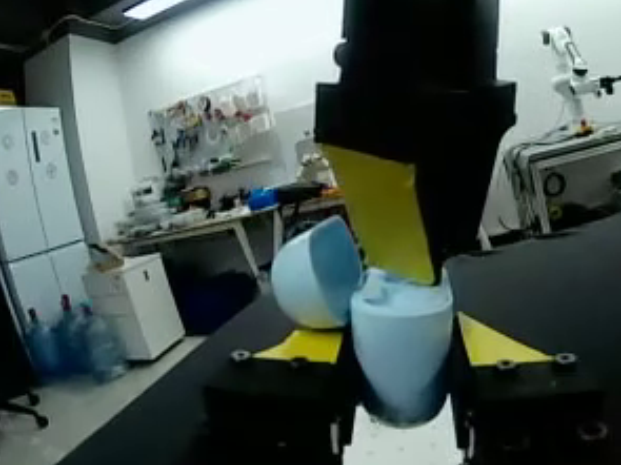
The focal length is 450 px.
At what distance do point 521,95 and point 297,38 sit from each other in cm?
170.2

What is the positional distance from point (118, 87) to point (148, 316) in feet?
7.433

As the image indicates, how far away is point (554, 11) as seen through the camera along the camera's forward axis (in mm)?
2416

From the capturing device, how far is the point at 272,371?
9.3 centimetres

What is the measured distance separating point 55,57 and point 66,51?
0.516ft

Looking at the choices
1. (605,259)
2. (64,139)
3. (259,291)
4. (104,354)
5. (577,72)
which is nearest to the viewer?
(605,259)

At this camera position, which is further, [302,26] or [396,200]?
[302,26]

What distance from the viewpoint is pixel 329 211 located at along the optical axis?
2.852 m

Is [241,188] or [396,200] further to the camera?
[241,188]

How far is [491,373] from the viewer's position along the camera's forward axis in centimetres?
8.2

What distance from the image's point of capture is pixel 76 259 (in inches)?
125.40

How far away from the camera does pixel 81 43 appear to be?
3.322 m

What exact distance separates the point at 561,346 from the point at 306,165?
9.615 feet

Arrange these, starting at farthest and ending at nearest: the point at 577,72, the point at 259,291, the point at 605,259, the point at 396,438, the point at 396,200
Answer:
the point at 259,291 > the point at 577,72 > the point at 605,259 > the point at 396,438 > the point at 396,200

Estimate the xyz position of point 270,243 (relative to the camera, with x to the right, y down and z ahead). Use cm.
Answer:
(-28.4, 7.8, 315.0)

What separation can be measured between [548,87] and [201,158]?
8.864ft

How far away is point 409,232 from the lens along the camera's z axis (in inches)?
3.55

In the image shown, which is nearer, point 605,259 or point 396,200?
point 396,200

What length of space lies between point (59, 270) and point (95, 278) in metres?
0.709

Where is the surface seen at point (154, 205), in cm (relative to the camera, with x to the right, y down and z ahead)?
(-124.1, -17.2, 337.6)

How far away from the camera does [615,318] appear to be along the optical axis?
31.3 centimetres

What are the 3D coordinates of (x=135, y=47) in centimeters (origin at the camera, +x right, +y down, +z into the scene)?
(-171.1, -160.7, 367.8)

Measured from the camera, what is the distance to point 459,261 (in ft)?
2.057
